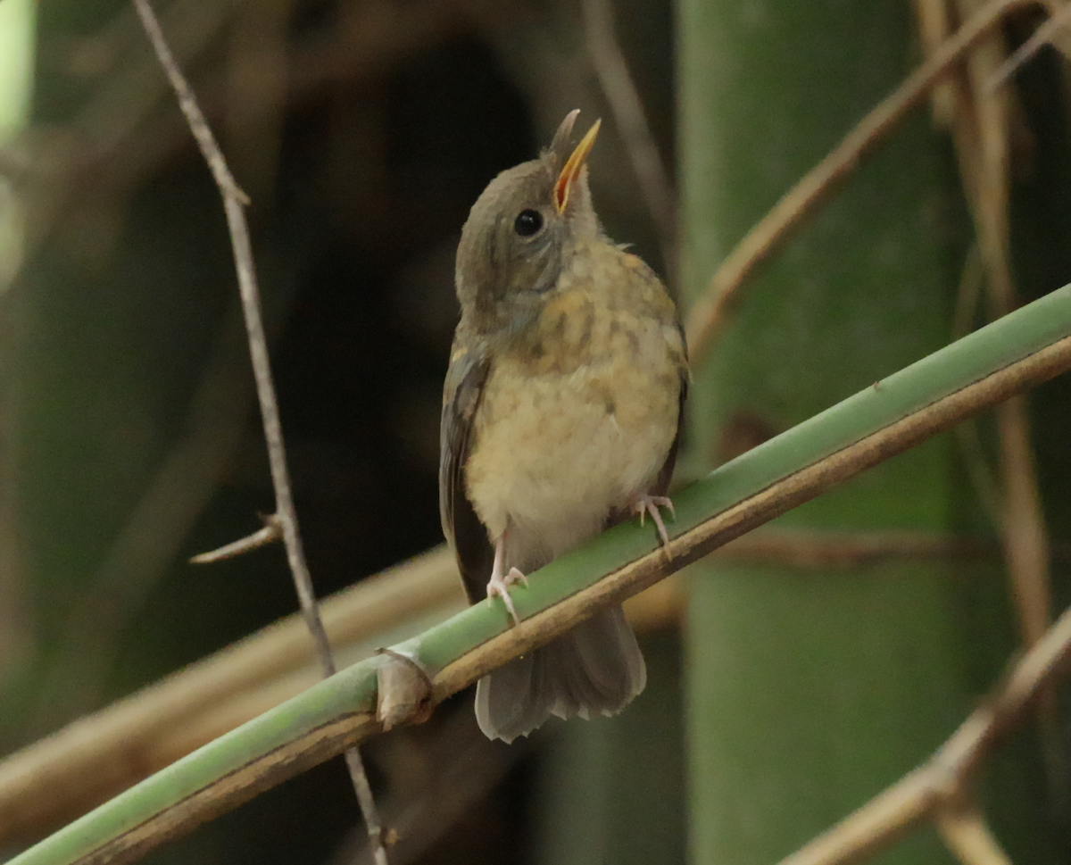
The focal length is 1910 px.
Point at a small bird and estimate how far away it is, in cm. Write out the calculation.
Location: (555, 420)
Edge pixels: (529, 732), (572, 112)
Size in pixels = √((572 - 529)² + (732 - 112)²) = 621 px
Real size ≈ 14.0 cm
Depth = focal length · real size / size in pixels = 1910 · 14.0 / 621 = 43.1 cm
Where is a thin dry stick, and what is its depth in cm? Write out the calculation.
Location: (243, 543)
Edge pixels: (189, 563), (282, 527)
Size in pixels = √((282 - 189)² + (563 - 527)²) = 100 px
Real size ≈ 1.8 cm
Depth = focal length · real size / size in pixels = 1910 · 1.8 / 100 = 34.4 cm
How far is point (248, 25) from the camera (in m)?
0.587
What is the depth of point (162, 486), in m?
0.519
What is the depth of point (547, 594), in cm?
31.9
